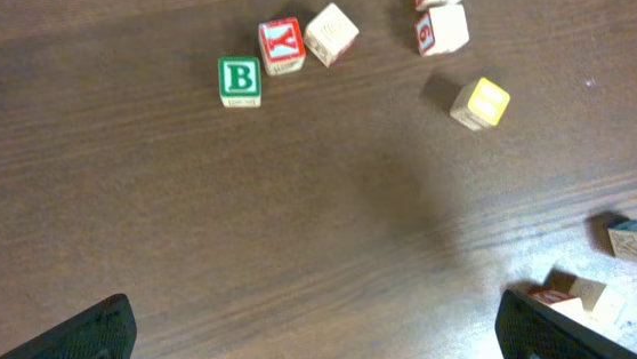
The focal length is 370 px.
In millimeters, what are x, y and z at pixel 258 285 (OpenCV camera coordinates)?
(-49, 86, 302)

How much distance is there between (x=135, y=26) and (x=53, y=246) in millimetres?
182

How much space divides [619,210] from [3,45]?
55.6cm

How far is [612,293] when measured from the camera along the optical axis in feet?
1.04

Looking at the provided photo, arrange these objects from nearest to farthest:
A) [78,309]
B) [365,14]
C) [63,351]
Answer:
[63,351] → [78,309] → [365,14]

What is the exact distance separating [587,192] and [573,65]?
0.12m

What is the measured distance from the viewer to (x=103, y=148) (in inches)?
11.32

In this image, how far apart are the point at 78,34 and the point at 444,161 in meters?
0.32

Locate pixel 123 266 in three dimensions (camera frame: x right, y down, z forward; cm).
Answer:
(-15.2, 6.8, 28.6)

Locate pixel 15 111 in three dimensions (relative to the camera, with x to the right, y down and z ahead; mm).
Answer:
(-230, -52, 279)

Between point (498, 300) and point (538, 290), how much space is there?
1.65 inches

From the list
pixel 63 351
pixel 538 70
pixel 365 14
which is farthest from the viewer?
pixel 538 70

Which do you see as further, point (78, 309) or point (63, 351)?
point (78, 309)

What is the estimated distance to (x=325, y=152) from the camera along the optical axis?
31.5 centimetres

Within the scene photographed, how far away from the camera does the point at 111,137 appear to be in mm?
289

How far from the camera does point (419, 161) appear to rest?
0.33 m

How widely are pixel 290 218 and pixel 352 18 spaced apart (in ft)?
0.59

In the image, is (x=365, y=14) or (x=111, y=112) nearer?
(x=111, y=112)

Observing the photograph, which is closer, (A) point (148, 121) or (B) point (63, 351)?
(B) point (63, 351)

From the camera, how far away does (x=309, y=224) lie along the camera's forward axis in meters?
0.31

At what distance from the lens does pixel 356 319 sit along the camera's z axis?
1.028 feet

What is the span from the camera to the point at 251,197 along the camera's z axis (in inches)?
11.96

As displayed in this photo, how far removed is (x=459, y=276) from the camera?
329mm
